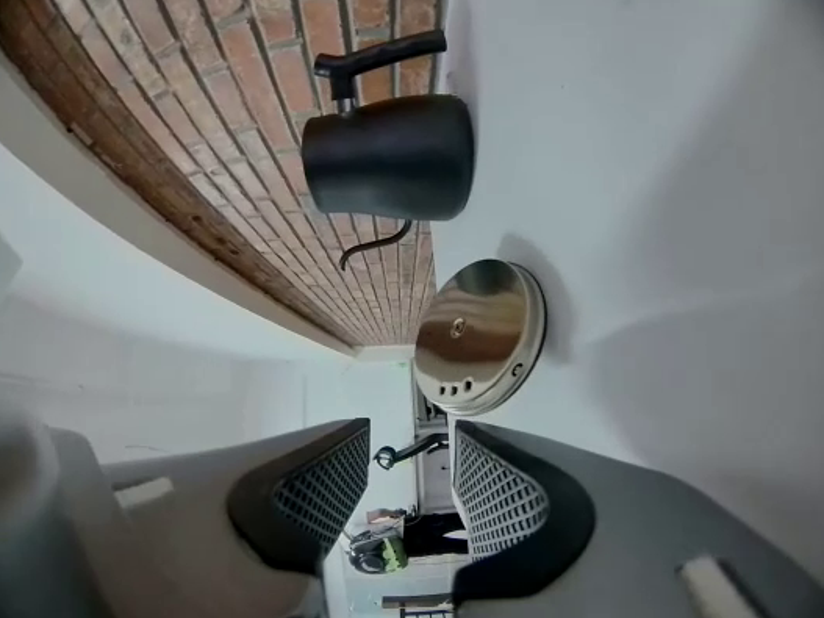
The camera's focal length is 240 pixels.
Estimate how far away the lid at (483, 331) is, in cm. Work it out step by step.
True size ≈ 8.2 cm
Edges: (435, 405), (525, 270)
Size in pixels = sqrt((525 - 435)^2 + (405 - 270)^2) = 162 px
Depth = focal length * true size / size in pixels = 240 * 8.2 / 162 = 12.1 cm
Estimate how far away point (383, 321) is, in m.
1.648
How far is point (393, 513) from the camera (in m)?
2.366
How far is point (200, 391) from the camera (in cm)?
206.7
